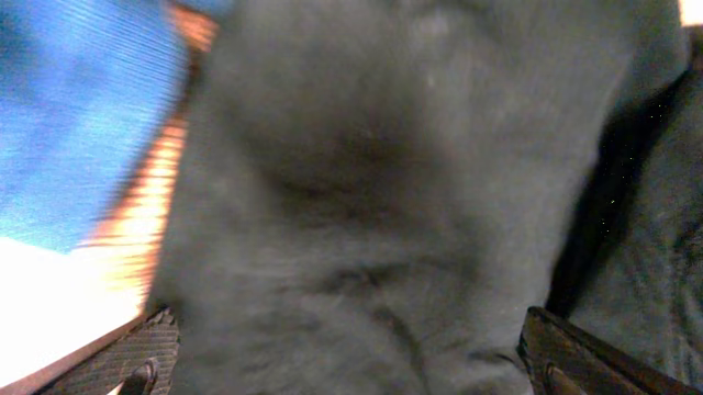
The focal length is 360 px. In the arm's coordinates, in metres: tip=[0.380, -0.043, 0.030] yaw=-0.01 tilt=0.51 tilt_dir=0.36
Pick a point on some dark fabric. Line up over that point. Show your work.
Dark fabric: pixel (321, 225)
Where the gripper would land: (290, 254)
Offset right in the image ≈ 0.014 m
Offset up in the image ≈ 0.008 m
Image right, in the arm's axes = (cos(yaw), sin(yaw)) = (cos(-0.01), sin(-0.01)) = (1.000, -0.010)
Image up, in the arm's axes = (-sin(yaw), cos(yaw)) = (0.010, 1.000)
Move = offset right · image right + offset up · image up = 0.014 · (1.000, -0.010) + 0.008 · (0.010, 1.000) = (0.014, 0.008) m
Goal = tip + move = (0.380, -0.043) + (0.014, 0.008) = (0.394, -0.035) m
Distance to move = √(0.014² + 0.008²) = 0.016 m
Lined up before the move (within 0.02 m)? 0.016 < 0.02, so yes
